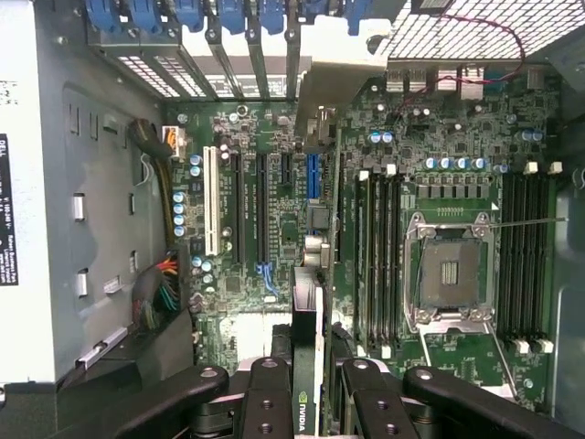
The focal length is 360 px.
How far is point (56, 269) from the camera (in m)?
0.16
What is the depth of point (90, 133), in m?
0.19
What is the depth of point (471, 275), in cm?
30.2
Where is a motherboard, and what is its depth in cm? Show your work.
Position in the image: (437, 258)
Opposite edges: (189, 246), (552, 242)
Size in pixels = sqrt((552 - 189)^2 + (246 - 242)^2) = 363 px
Physical size: about 30.5 cm
Distance = focal length * physical size / size in pixels = 360 * 30.5 / 363 = 30.2 cm
